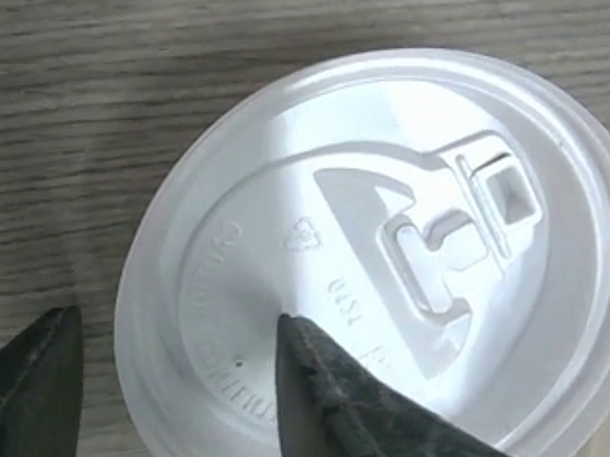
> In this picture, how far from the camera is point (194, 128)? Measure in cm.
Roughly 14.3 centimetres from the viewpoint.
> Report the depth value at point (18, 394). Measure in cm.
It's about 10.0 centimetres away.
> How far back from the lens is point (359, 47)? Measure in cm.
It's roughly 14.8 centimetres from the lens.
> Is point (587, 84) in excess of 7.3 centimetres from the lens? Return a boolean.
True
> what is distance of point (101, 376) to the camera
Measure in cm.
Looks like 15.1 centimetres.
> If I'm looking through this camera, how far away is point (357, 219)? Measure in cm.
Maybe 14.9 centimetres.
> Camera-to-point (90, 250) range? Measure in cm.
14.3 centimetres from the camera.
